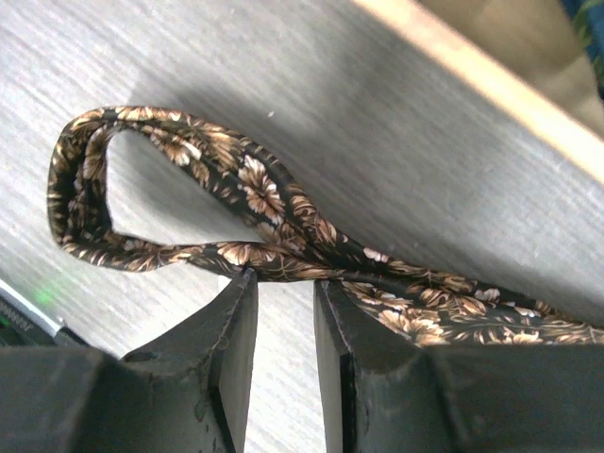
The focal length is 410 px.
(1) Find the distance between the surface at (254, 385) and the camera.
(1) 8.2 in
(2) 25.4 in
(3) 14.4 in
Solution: 1
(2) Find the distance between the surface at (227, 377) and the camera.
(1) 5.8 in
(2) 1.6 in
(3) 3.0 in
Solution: 3
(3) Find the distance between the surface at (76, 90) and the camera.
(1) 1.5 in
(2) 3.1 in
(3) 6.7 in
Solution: 3
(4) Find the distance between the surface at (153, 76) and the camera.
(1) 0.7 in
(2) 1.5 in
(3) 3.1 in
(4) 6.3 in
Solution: 4
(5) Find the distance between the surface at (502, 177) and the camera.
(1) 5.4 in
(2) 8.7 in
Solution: 1
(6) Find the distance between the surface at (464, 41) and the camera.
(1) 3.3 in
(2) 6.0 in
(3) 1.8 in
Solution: 1
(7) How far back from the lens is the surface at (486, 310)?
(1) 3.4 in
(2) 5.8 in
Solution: 2
